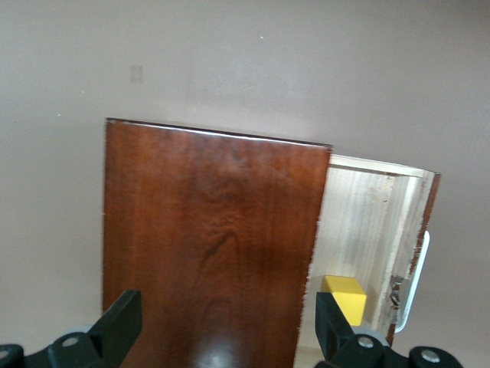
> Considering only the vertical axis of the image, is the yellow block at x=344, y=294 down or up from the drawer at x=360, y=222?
Down
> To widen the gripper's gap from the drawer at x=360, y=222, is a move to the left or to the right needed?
Left
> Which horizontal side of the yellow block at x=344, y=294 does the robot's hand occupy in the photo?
Left
